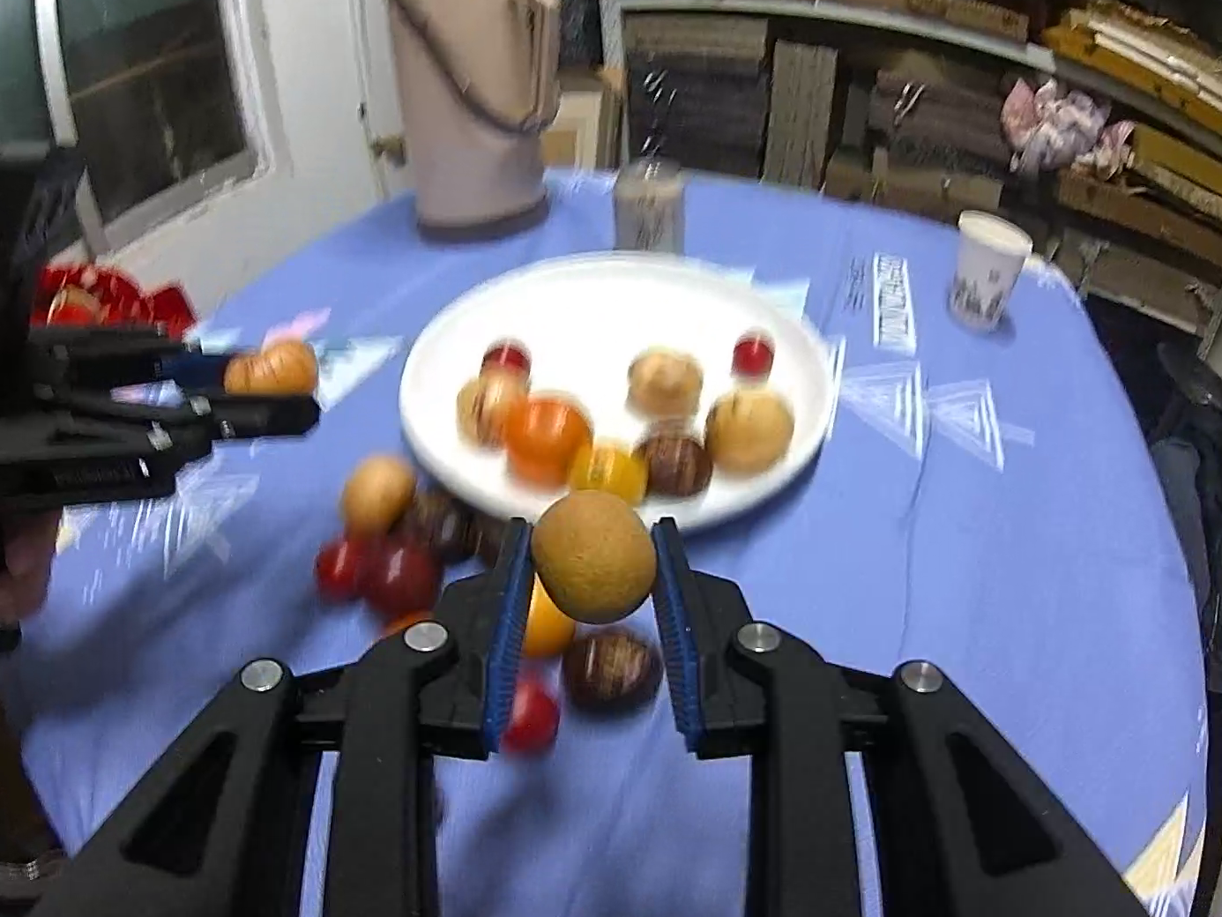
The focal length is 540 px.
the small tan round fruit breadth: 25 mm.
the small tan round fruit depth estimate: 105 mm.
